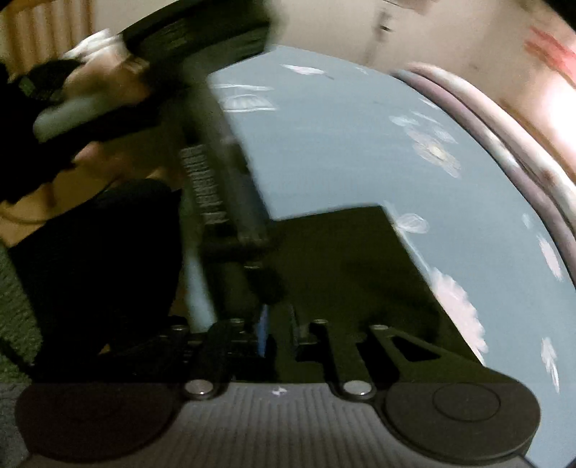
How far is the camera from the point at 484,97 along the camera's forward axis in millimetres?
774

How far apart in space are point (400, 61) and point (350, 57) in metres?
0.432

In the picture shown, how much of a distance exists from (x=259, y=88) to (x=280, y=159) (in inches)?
10.96

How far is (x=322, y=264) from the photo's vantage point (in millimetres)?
265

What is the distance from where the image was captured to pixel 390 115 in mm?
621

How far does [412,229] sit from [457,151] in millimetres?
513

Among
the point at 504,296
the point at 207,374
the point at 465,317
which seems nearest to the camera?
the point at 207,374

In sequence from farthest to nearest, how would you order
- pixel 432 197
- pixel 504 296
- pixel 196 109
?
pixel 432 197, pixel 504 296, pixel 196 109

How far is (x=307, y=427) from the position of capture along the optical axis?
46mm

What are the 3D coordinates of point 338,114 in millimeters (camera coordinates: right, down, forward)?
(126, -292, 519)

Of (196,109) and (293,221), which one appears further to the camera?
(293,221)

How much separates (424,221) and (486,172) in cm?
54.2

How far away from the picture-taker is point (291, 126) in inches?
17.09

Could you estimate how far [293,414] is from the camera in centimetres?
5.0

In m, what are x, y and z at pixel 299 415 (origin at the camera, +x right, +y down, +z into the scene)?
(0.004, 0.036, 0.049)

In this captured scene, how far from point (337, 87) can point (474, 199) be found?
0.476 metres

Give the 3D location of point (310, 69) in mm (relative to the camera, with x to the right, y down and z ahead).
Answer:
(96, -573, 711)

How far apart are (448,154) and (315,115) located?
0.388 m

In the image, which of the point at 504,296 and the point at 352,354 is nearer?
the point at 352,354

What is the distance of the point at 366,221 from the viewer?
314mm

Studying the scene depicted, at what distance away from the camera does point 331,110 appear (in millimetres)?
520

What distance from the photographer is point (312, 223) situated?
0.295 meters

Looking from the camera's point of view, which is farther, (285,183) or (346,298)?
(285,183)
